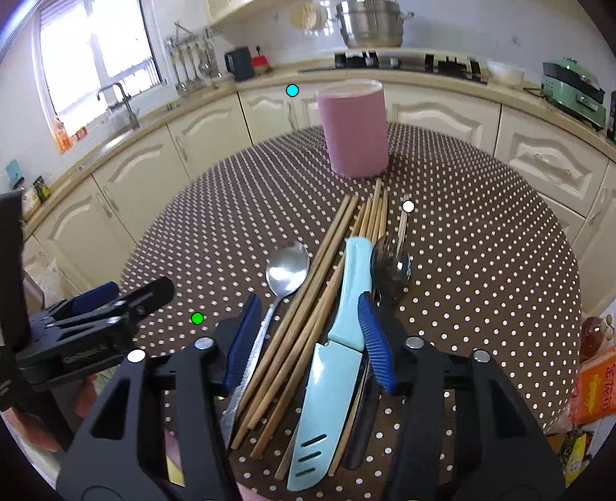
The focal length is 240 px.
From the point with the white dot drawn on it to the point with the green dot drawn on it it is 22.8 cm.
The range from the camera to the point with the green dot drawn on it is 17.6 cm.
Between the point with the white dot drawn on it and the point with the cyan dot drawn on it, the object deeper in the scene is the point with the cyan dot drawn on it.
